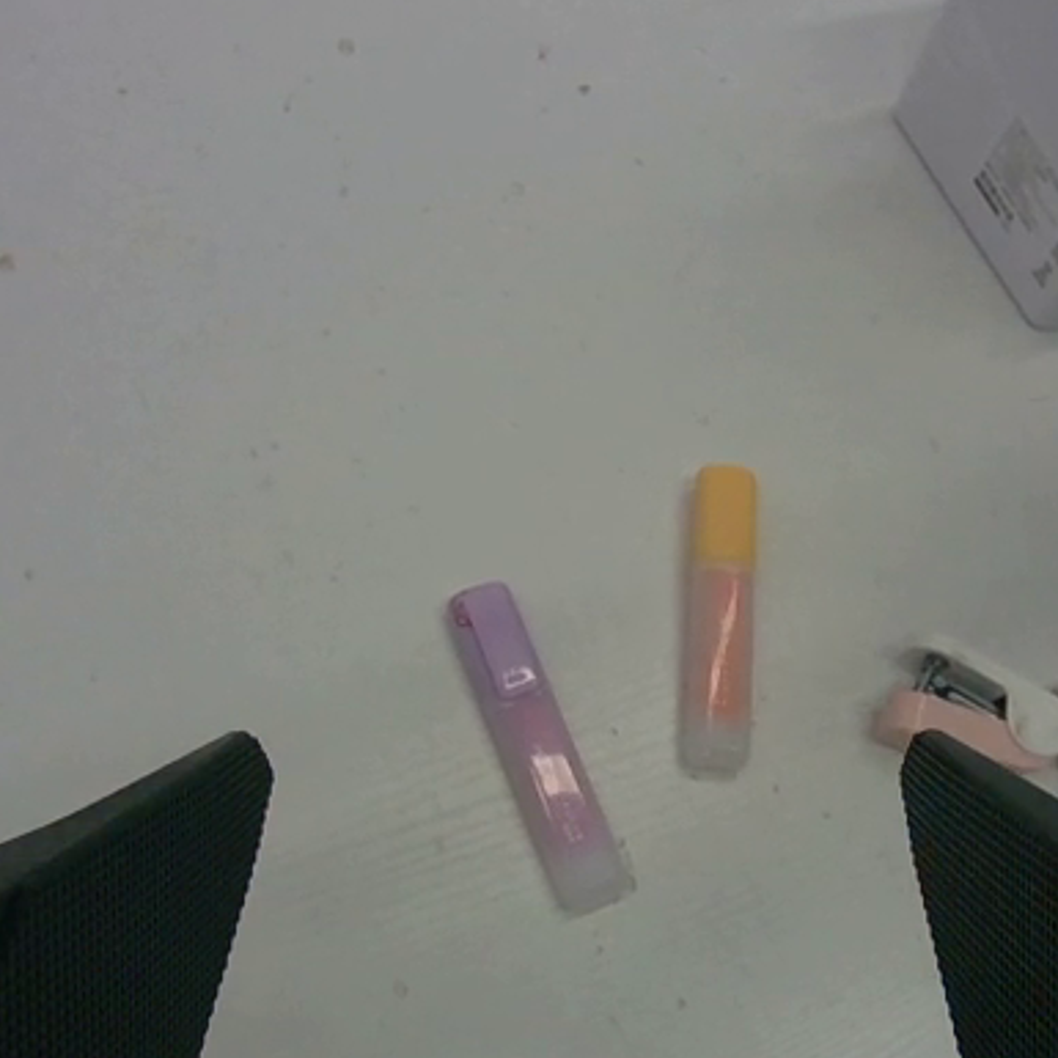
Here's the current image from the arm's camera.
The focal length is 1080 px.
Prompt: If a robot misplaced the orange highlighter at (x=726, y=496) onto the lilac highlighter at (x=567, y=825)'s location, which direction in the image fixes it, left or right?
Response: right

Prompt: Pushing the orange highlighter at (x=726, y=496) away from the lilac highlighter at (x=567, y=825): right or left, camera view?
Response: right

